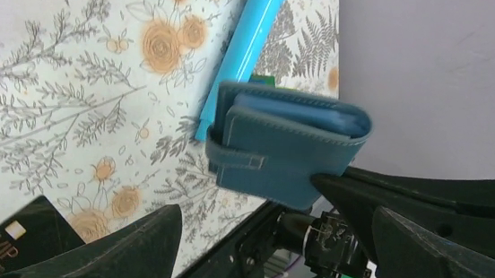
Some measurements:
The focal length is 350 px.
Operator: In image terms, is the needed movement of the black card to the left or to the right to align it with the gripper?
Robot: right
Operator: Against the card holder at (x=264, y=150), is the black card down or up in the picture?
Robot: down
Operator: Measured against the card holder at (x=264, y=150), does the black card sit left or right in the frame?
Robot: left
